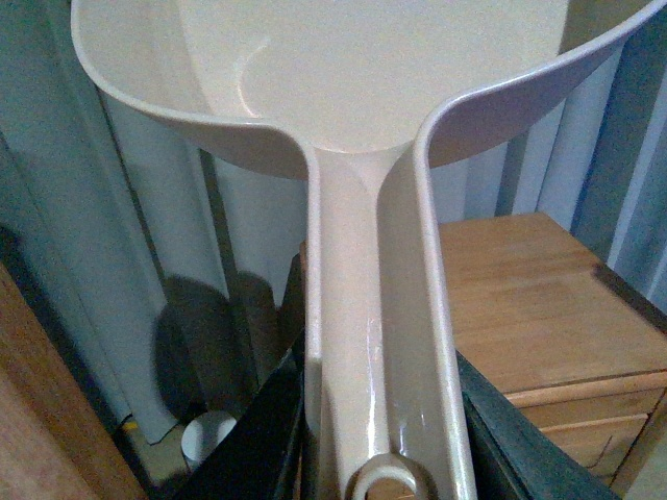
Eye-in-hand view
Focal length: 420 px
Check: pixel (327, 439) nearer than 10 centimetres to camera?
Yes

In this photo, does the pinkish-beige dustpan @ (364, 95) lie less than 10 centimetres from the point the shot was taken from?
No

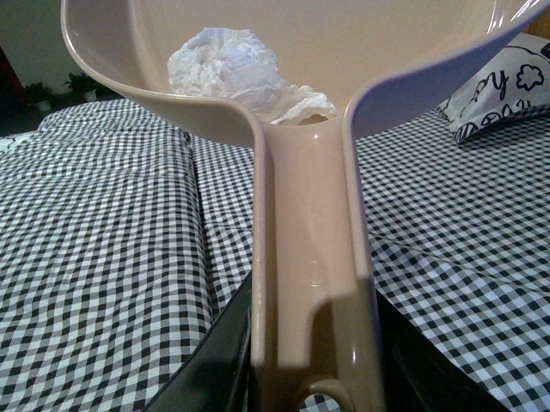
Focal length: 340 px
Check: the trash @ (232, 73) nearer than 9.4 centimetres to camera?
No

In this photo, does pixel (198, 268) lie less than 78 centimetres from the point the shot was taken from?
Yes

